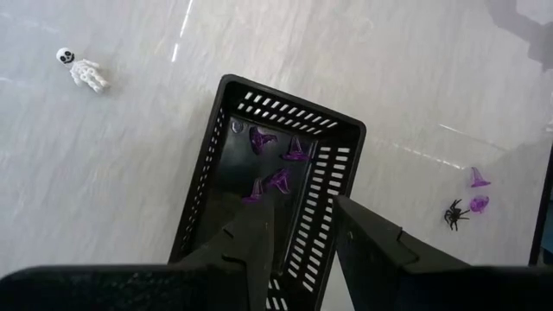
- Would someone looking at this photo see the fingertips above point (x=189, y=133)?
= no
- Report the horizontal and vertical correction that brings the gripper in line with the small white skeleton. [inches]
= left 5.8, up 1.9
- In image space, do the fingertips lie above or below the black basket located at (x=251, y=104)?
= below
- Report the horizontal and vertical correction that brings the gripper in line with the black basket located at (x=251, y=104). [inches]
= left 1.3, up 0.8
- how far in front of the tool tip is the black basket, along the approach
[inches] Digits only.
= 4.5
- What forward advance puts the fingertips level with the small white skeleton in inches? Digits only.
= 4.2
